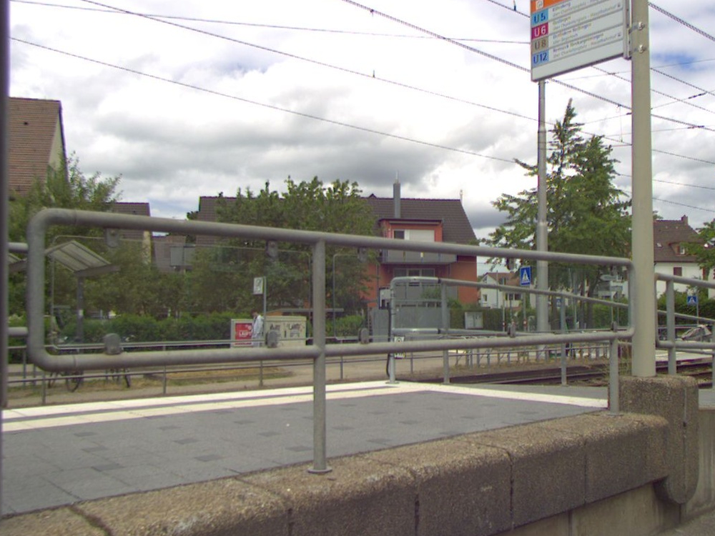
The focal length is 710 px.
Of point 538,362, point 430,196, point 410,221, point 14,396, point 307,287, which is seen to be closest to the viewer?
point 14,396

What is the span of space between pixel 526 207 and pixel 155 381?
27.2 metres

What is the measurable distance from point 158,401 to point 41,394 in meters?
2.73

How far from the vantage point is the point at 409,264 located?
48.2 m

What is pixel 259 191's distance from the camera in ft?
118

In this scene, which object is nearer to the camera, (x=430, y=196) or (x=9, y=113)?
(x=9, y=113)

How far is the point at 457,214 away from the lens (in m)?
51.8

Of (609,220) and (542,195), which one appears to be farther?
(609,220)

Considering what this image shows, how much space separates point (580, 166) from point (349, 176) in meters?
14.0

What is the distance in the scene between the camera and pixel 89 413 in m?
10.7

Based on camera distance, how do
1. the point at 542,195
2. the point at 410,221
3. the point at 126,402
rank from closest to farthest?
the point at 126,402 < the point at 542,195 < the point at 410,221

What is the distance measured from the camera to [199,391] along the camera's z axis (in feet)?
41.2

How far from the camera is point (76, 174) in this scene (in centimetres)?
2802

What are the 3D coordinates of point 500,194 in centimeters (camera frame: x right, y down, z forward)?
(759, -371, 3754)

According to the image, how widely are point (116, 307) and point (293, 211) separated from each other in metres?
12.0

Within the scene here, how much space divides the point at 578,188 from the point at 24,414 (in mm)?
29676

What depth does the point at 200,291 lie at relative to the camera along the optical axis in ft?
110

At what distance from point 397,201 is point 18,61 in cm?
4828

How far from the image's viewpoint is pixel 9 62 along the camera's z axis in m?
2.11

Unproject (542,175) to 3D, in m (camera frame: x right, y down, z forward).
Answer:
(5.51, -2.64, 21.14)

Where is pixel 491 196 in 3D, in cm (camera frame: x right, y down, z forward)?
(704, -357, 3722)

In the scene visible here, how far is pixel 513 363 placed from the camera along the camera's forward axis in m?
18.4

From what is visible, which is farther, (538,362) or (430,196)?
(430,196)
